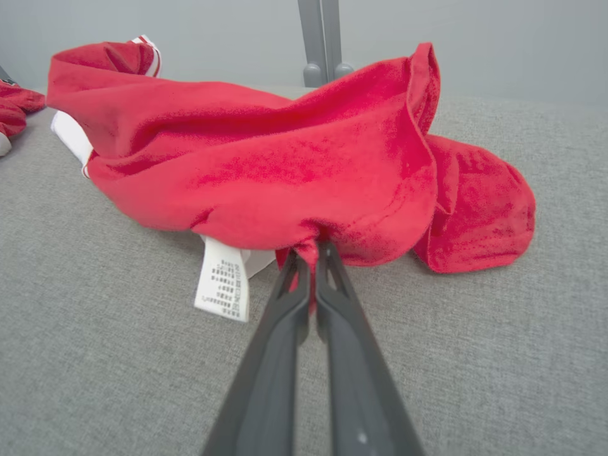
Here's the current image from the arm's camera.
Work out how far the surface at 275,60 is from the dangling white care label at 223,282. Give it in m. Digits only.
0.648

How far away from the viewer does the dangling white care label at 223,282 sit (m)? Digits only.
0.127

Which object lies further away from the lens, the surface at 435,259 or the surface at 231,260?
surface at 435,259

